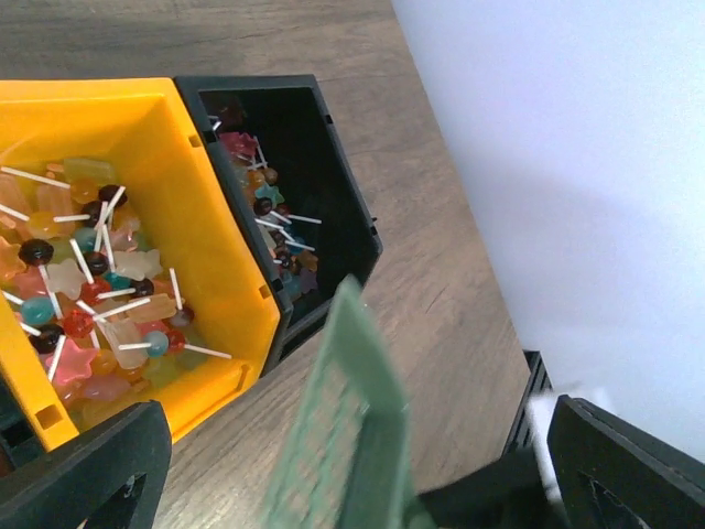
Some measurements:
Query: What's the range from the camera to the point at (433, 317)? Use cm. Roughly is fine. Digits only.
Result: 53
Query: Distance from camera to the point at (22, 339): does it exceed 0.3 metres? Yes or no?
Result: no
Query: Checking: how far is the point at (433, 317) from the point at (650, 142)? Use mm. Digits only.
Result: 382
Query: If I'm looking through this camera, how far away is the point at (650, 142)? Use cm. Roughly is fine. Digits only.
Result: 58
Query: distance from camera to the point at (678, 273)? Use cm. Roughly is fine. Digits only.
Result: 62
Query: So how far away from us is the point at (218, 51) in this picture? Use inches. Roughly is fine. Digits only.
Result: 14
